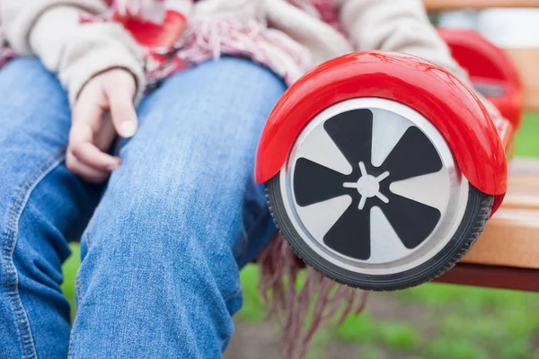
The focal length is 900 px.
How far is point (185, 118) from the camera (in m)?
0.79
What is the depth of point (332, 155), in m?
0.68
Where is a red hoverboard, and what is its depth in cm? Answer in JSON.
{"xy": [390, 162], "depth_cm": 67.4}
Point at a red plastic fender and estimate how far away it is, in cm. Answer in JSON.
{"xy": [399, 89], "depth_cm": 66.2}
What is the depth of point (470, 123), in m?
0.65
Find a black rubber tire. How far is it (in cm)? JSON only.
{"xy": [396, 279], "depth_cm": 69.6}
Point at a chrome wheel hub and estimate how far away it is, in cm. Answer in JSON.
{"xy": [373, 188], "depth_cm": 68.1}
